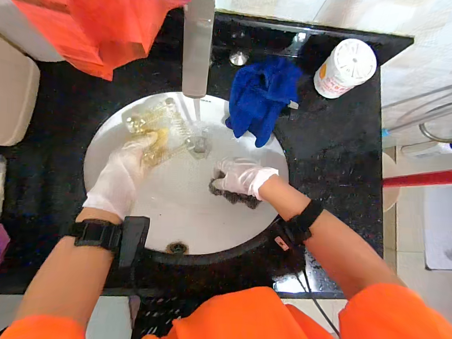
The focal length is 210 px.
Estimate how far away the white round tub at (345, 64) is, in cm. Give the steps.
Opposite edges: (320, 95), (369, 46)
True span ≈ 13.3 cm
Apparent span = sqrt((369 - 320)^2 + (95 - 46)^2) = 69 px
Depth = focal length * true span / apparent span = 210 * 13.3 / 69 = 40.5 cm
